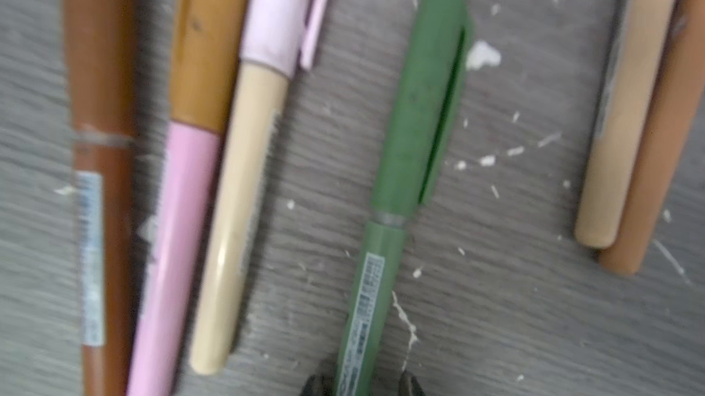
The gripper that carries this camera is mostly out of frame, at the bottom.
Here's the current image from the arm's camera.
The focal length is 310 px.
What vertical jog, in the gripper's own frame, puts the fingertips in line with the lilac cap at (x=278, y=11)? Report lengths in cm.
Shift 9.6 cm up.

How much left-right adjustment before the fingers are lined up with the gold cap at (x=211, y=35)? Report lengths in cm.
I'd say 3.6 cm to the left.

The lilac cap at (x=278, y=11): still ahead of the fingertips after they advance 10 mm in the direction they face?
yes

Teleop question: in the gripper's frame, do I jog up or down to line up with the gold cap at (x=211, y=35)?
To aim directly at the gold cap at (x=211, y=35), the end effector must shift, in its own frame, up.

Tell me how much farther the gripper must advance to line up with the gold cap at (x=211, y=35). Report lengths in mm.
The gold cap at (x=211, y=35): 23 mm.

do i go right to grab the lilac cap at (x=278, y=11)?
no

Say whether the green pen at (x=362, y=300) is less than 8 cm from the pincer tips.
yes

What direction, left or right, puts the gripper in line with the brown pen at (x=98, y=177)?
My answer: left.

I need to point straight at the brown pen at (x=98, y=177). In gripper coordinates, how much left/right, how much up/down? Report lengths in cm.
Move the gripper 6.6 cm to the left and 6.1 cm up.

